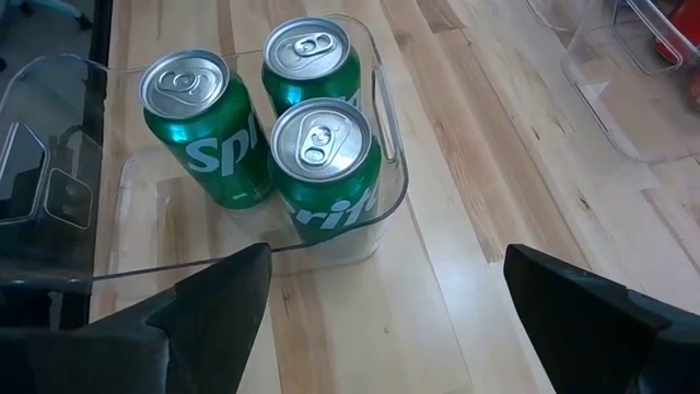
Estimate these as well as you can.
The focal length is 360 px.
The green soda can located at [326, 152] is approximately 60 mm in width.
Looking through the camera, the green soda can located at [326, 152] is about 187 mm away.
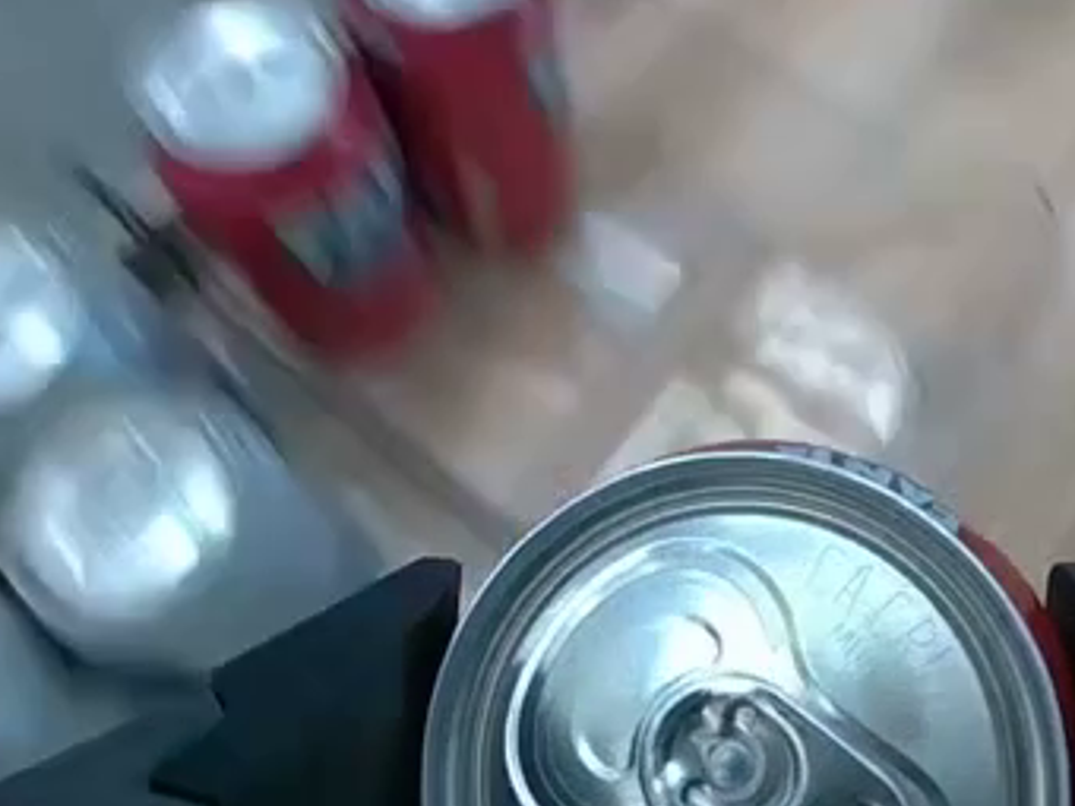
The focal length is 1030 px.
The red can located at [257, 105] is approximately 60 mm in width.
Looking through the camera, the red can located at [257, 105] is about 268 mm away.
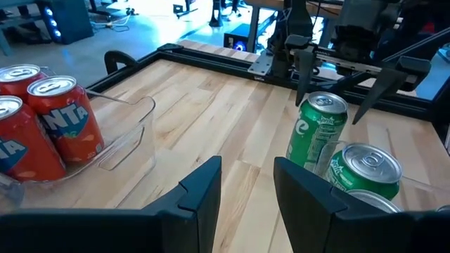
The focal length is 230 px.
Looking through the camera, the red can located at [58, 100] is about 286 mm away.
